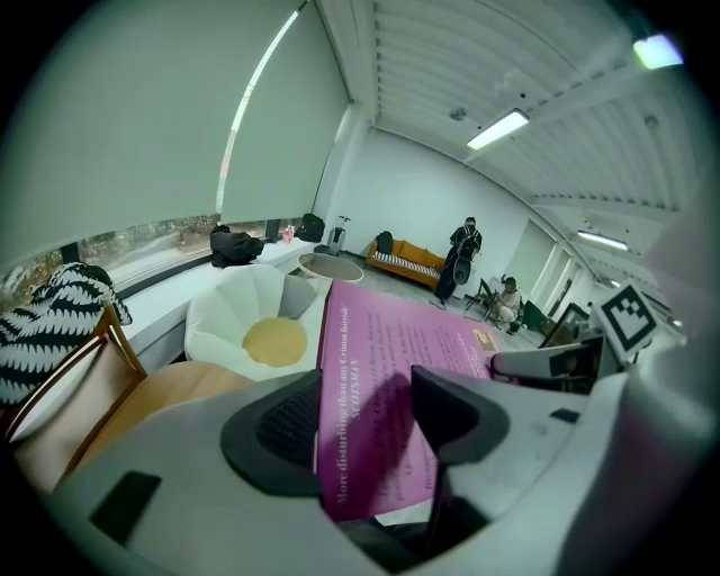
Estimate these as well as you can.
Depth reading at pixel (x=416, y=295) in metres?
2.84
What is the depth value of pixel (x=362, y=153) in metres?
2.81
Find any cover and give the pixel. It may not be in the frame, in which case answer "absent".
(x=377, y=383)
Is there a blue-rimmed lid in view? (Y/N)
N
